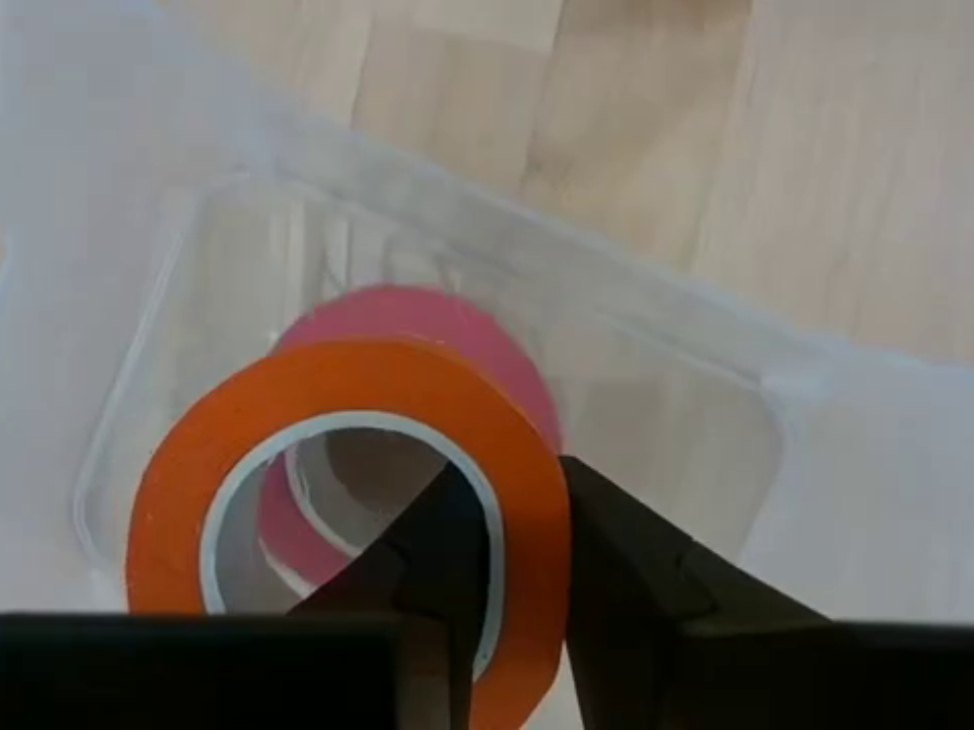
From the wrist cam's point of view, where is the orange tape roll relative to the gripper's aim, horizontally and vertically?
18mm left and 25mm up.

I'd like the distance from the camera to the orange tape roll.
Approx. 85mm.

